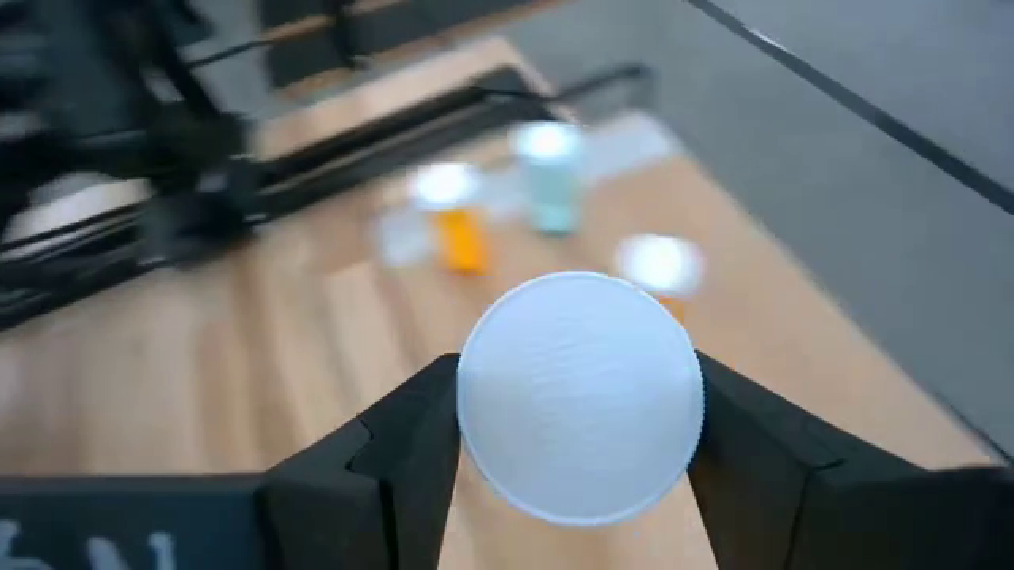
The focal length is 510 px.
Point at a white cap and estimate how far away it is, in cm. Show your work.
Position in the image: (579, 395)
Opposite edges: (580, 271), (580, 524)
Apparent size = 524 − 271 = 253 px
Real size ≈ 4.5 cm
Distance = focal length × real size / apparent size = 510 × 4.5 / 253 = 9.1 cm
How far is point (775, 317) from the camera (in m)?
0.250
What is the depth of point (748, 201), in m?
1.620
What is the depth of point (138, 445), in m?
0.414
